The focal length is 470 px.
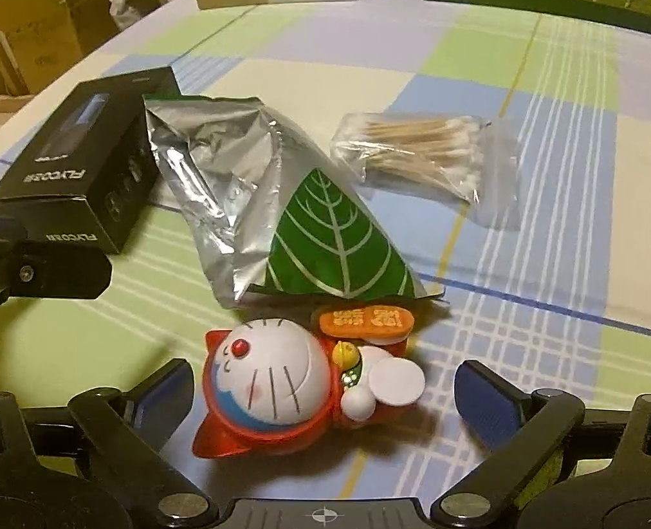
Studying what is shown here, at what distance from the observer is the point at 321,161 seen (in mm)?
205

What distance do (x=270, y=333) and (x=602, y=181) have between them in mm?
195

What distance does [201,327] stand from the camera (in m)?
0.197

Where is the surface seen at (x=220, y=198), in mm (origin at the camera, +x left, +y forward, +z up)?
(47, 213, 30)

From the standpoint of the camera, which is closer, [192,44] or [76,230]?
[76,230]

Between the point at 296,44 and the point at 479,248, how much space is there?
25.8cm

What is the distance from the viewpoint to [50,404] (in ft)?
0.581

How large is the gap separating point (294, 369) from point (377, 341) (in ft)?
0.099

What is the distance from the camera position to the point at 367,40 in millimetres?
359

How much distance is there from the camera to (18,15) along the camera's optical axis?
85.6cm

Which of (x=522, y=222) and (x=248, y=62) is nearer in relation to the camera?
(x=522, y=222)

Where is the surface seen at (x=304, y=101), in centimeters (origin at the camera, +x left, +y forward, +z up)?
(1.4, 30.7, 10.8)

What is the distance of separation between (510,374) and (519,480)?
0.109 m

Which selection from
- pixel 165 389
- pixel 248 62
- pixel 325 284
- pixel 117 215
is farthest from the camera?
pixel 248 62

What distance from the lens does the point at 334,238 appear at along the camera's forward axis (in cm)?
17.7

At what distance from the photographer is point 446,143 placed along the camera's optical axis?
0.232m

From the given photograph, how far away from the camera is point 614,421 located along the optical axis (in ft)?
0.264

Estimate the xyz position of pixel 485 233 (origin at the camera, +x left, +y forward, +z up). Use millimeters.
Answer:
(-73, 211, 14)

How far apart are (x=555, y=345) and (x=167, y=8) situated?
0.541m

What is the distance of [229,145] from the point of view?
220 millimetres

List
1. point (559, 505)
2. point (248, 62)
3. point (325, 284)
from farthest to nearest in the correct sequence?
1. point (248, 62)
2. point (325, 284)
3. point (559, 505)

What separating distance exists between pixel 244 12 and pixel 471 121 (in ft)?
1.036

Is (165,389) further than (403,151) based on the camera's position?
No
